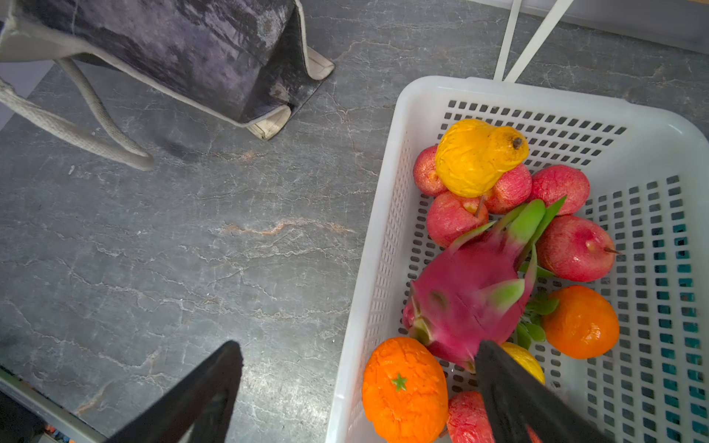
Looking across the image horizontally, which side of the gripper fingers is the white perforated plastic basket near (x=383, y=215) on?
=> Right.
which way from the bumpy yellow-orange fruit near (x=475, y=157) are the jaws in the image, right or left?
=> Left.
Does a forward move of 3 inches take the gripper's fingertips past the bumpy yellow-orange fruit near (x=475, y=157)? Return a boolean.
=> False
